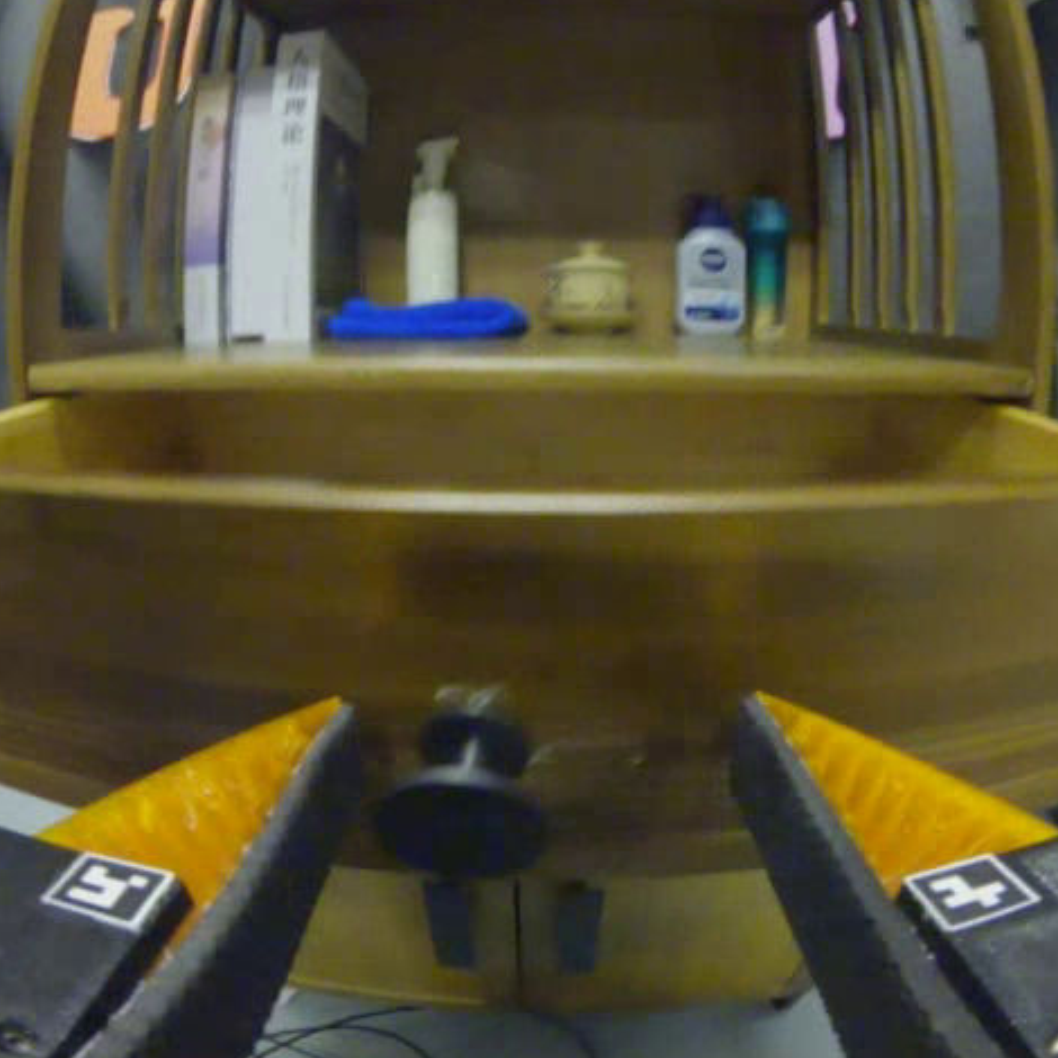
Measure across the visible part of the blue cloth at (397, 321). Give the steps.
Physical span ≈ 14.8 cm
Edge pixels: (325, 321), (527, 321)
Span in the image = 527 - 325 = 202 px
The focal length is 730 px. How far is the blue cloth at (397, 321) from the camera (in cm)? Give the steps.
Distance from the camera = focal length × physical span / span in the image = 730 × 14.8 / 202 = 53.5 cm
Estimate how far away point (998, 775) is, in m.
0.163
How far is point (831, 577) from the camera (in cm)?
14.6
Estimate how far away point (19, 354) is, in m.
0.302
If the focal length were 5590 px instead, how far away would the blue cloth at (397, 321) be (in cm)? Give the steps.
Distance from the camera = focal length × physical span / span in the image = 5590 × 14.8 / 202 = 409.6 cm
